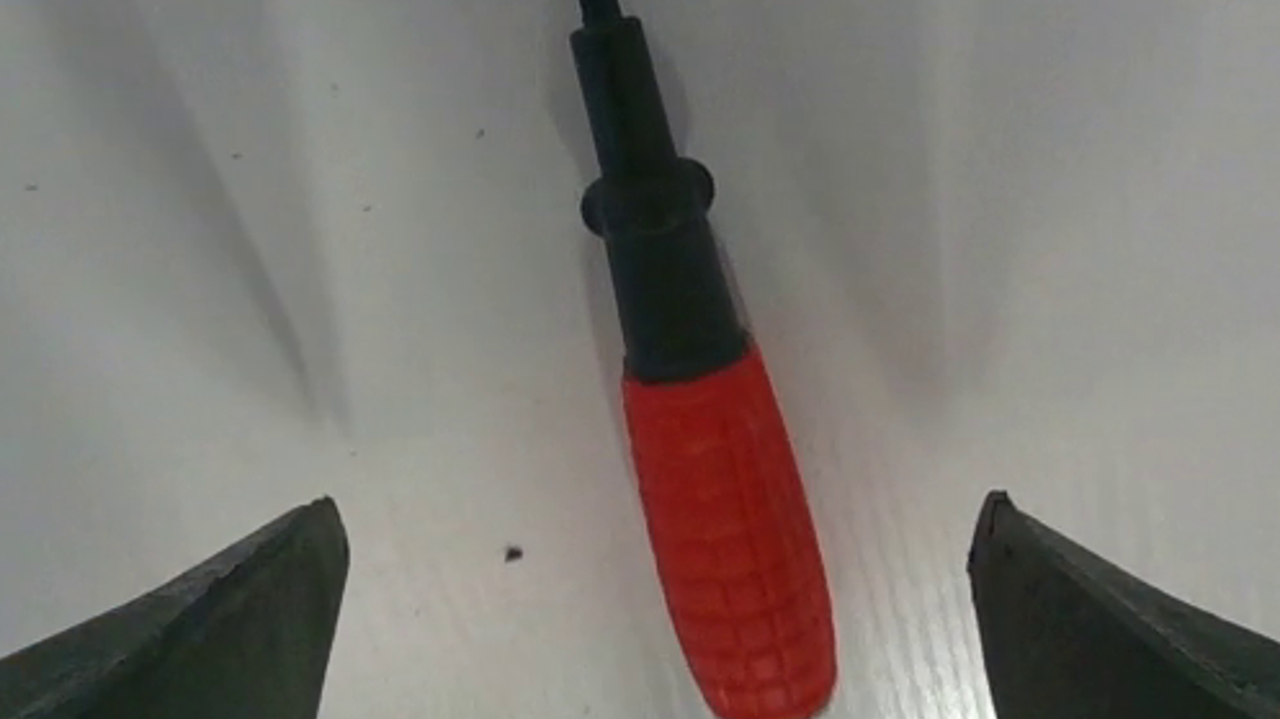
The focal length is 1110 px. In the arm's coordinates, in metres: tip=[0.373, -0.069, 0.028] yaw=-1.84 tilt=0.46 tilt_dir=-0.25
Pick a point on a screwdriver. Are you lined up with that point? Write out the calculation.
Screwdriver: pixel (730, 532)
Going straight down, the gripper lands at: (656, 523)
Gap right in the image ~ 0.009 m
Gap up in the image ~ 0.000 m
Image right, in the arm's axes = (cos(yaw), sin(yaw)) = (cos(-1.84), sin(-1.84)) = (-0.266, -0.964)
Image up, in the arm's axes = (-sin(yaw), cos(yaw)) = (0.964, -0.266)
Move = gap right * image right + gap up * image up = 0.009 * (-0.266, -0.964) + 0.000 * (0.964, -0.266) = (-0.002, -0.009) m
Target = tip + move = (0.373, -0.069) + (-0.002, -0.009) = (0.371, -0.078) m
Distance to move = sqrt((-0.002)**2 + (-0.009)**2) = 0.009 m
Lined up (within 0.02 m)? 0.009 < 0.02, so yes
